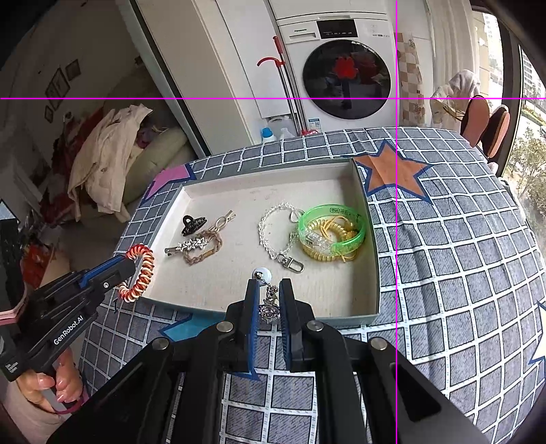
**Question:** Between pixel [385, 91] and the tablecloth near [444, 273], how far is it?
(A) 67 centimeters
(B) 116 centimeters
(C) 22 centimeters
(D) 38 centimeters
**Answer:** B

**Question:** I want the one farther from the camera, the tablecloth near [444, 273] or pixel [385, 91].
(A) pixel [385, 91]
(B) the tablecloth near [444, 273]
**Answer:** A

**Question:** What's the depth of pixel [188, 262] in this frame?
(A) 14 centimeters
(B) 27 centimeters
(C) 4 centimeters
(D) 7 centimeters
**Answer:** B

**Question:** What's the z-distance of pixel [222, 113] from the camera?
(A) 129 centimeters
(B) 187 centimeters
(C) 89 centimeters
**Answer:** C

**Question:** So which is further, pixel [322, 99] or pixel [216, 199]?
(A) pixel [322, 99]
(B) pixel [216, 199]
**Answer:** A

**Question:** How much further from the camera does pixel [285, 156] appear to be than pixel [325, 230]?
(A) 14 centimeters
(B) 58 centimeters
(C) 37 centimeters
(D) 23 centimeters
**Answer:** A

